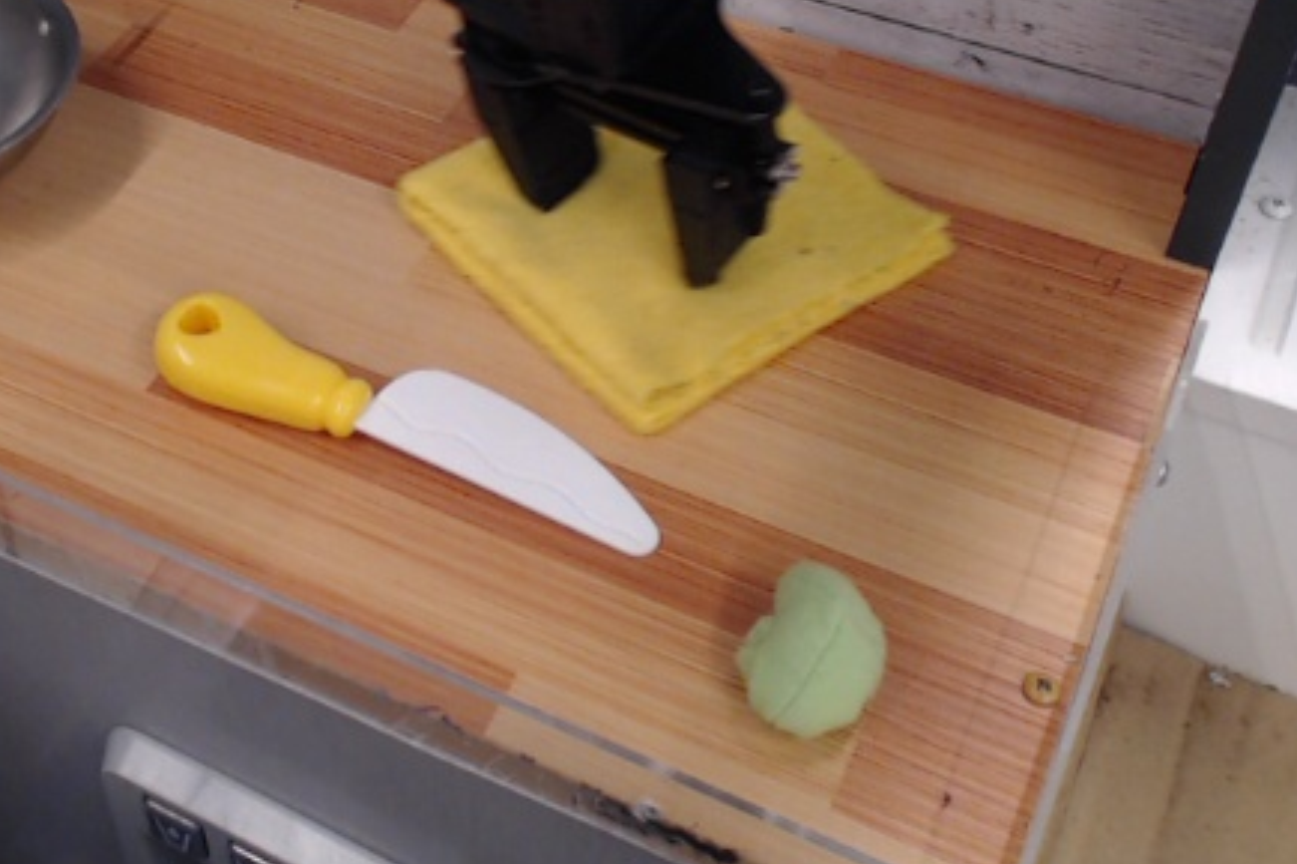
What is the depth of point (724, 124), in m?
0.424
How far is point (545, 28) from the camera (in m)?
0.432
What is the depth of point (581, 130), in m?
0.495
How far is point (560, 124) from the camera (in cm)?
48.6
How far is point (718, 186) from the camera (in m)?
0.429
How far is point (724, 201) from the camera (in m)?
0.434
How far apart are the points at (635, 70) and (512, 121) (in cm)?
5.1
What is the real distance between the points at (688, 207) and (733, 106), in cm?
3.5
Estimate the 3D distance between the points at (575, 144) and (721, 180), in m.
0.074
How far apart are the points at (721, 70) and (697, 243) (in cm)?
4.8
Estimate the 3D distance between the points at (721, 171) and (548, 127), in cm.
6.8
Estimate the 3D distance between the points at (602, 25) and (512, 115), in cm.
5.8
